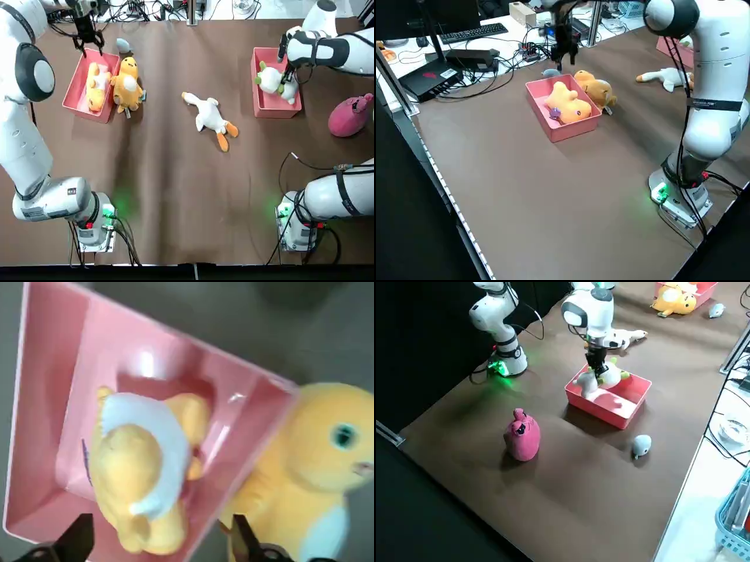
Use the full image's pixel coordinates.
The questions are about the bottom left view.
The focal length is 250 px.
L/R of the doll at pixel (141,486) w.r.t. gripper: left
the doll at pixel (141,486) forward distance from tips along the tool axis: 7.5 centimeters
